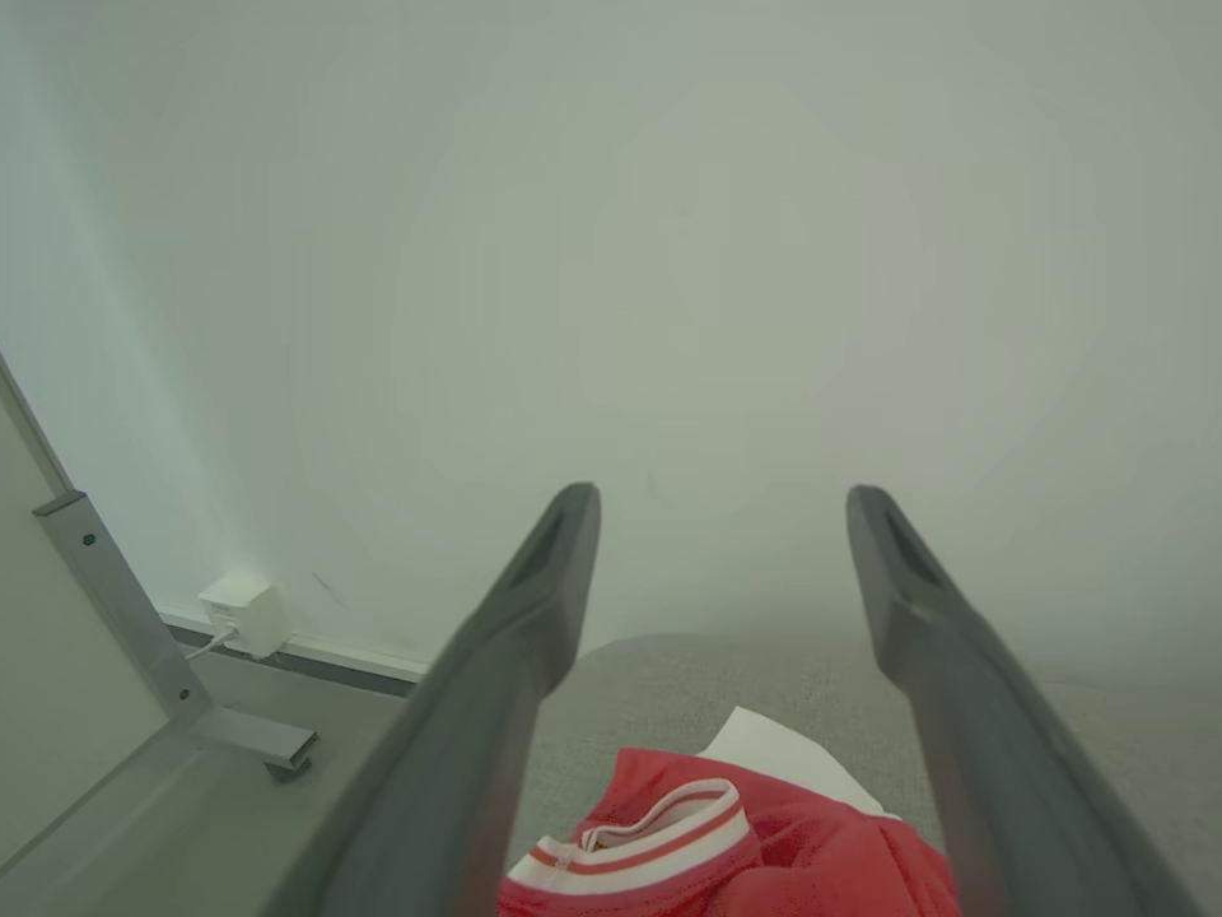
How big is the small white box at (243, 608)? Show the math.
Physical size ≈ 11.8 cm
Edge pixels: (226, 577), (270, 654)
Size in the image = sqrt((270 - 226)^2 + (654 - 577)^2) = 89 px
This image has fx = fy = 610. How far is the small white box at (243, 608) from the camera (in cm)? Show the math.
Distance from the camera = focal length * physical size / size in the image = 610 * 11.8 / 89 = 80.9 cm
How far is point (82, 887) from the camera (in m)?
0.605
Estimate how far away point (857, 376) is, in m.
0.460
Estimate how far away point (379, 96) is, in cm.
47.5
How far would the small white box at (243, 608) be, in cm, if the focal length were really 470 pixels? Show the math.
Distance from the camera = focal length * physical size / size in the image = 470 * 11.8 / 89 = 62.3 cm
